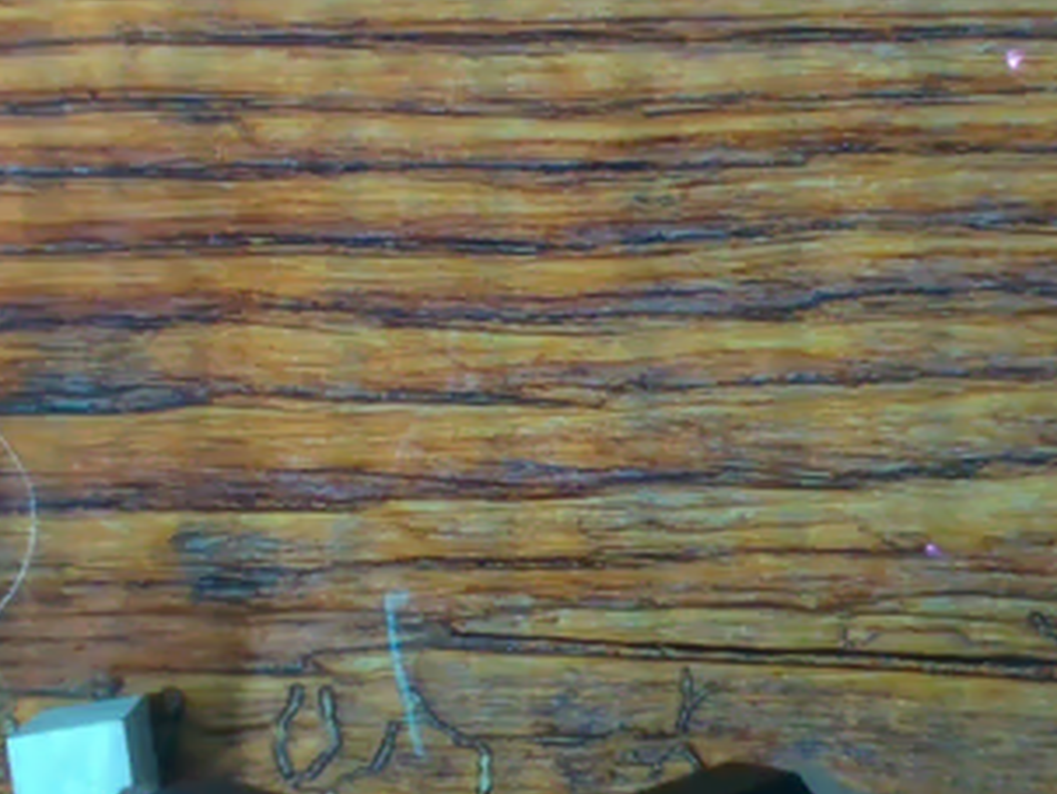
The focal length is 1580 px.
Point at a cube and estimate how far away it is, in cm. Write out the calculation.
Position in the image: (75, 771)
Edge pixels: (11, 773), (152, 747)
Apparent size = √((152 − 11)² + (773 − 747)²) = 143 px
True size ≈ 3.4 cm
Distance from the camera = focal length × true size ÷ apparent size = 1580 × 3.4 ÷ 143 = 37.6 cm
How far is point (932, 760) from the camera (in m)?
0.410
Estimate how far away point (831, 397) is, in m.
0.412
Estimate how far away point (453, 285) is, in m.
0.413
